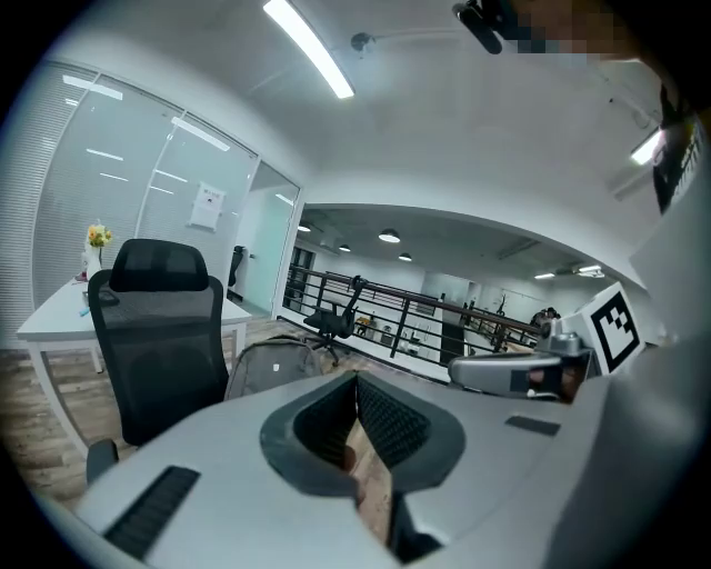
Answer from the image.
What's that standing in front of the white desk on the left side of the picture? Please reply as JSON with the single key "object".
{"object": "black mesh office chair"}
does pixel (x=346, y=136) exceed 2 metres in distance from the camera
(yes/no)
Yes.
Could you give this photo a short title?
Gripper's view of a bright office
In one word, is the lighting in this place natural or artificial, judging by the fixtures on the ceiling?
Artificial
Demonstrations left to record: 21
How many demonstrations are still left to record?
There are 21 demonstrations left to record.
how about the backpack @ (x=268, y=368), is it farther than 0.8 metres from the camera
(yes/no)
No.
What is the distance between the camera and pixel (x=231, y=243)?
The camera is 1.82 metres from pixel (x=231, y=243).
